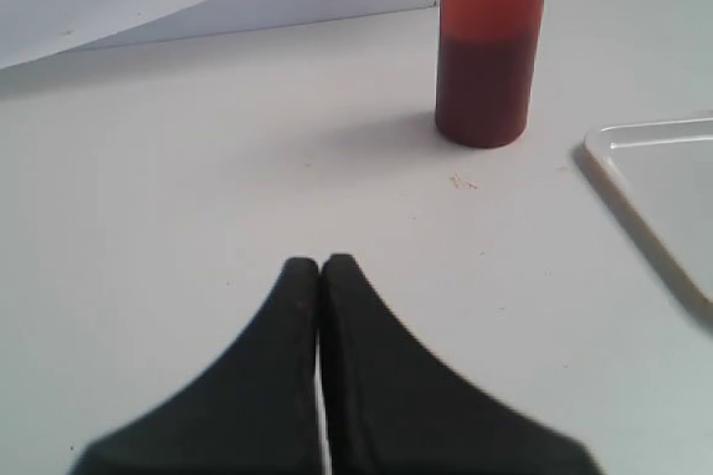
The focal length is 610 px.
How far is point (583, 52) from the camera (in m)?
0.574
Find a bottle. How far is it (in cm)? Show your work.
Location: (490, 40)
Edges: (440, 11), (539, 23)
Size in the image = sqrt((539 - 440)^2 + (23 - 11)^2) = 100 px
True size ≈ 6.7 cm
Depth = focal length * true size / size in the image = 610 * 6.7 / 100 = 40.9 cm
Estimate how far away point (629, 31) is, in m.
0.602
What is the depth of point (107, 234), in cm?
40.8
